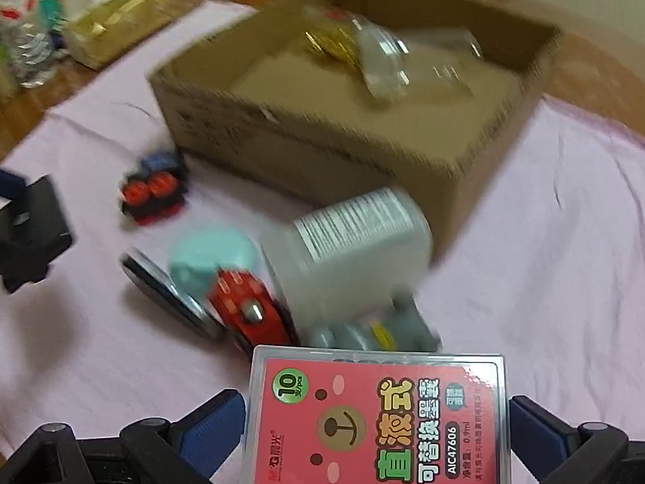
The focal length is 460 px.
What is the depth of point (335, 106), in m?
0.35
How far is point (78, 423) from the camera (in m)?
0.23
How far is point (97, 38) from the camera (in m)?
0.41
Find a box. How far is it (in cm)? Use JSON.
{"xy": [290, 121], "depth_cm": 25.3}
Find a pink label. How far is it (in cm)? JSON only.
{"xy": [365, 430], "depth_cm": 12.9}
